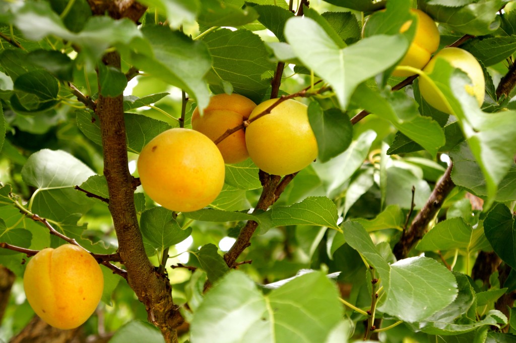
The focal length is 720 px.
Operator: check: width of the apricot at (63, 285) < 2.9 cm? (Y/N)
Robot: N
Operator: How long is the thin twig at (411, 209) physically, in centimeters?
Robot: 3.5 cm
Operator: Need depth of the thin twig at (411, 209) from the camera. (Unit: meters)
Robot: 0.560 m
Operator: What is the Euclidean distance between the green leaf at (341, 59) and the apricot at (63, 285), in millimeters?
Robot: 210 mm
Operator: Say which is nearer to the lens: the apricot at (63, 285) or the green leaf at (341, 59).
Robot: the green leaf
